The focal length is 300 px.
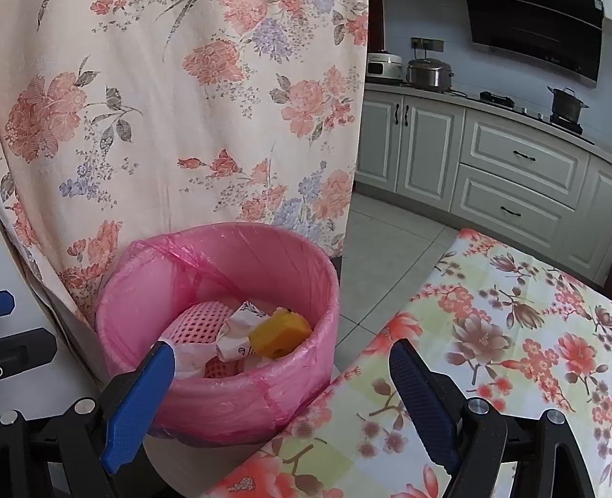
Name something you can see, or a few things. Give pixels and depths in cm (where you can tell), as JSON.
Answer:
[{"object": "table", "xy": [524, 382], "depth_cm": 24.0}, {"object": "floral curtain", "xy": [182, 89], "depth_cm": 33.7}, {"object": "pink foam net", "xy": [195, 324]}]

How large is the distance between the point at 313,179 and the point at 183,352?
429 millimetres

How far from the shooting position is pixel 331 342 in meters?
0.242

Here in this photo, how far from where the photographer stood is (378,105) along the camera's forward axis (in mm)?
1682

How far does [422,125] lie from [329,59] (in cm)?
128.5

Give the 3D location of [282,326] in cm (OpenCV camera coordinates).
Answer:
(-2.3, 7.5, 28.4)

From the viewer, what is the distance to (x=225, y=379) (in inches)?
7.17

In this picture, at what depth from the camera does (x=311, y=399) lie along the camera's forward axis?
10.00 inches

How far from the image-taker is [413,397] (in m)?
0.089

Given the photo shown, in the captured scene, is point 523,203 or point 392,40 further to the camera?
point 392,40

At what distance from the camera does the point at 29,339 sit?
92 millimetres

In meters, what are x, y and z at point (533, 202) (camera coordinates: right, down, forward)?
(1.238, -0.267, 1.273)

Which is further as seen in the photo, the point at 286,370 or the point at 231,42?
the point at 231,42

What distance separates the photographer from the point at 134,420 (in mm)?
68

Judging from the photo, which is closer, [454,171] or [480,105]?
[480,105]

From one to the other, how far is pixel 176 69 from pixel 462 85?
2069 millimetres

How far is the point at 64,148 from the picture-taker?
0.737 ft

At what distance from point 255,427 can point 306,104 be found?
1.675ft
